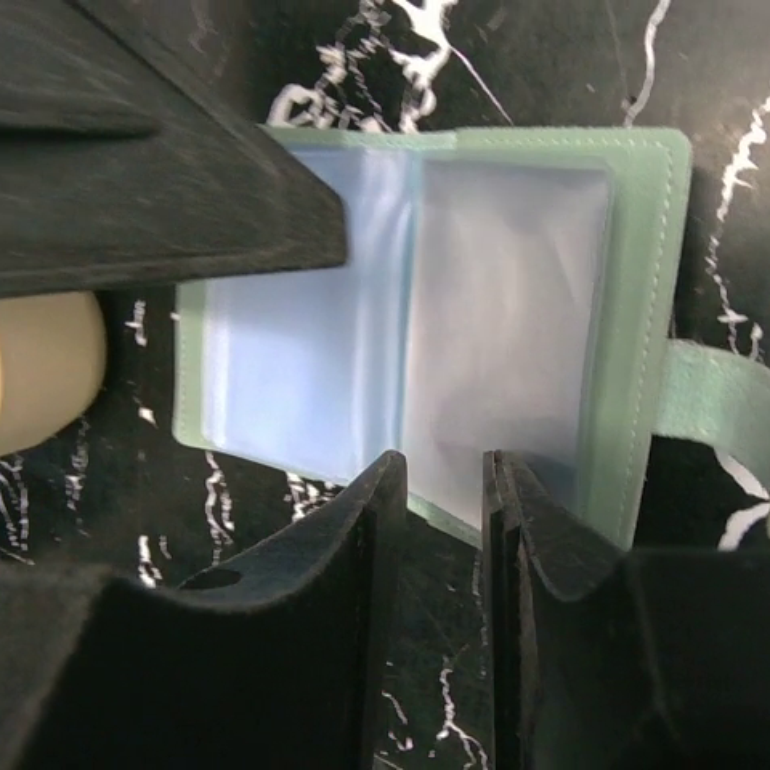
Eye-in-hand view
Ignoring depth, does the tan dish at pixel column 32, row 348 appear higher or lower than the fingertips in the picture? higher
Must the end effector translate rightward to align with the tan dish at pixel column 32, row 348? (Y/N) N
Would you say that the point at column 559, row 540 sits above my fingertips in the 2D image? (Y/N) N
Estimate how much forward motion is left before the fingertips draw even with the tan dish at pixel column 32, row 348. around 60 mm
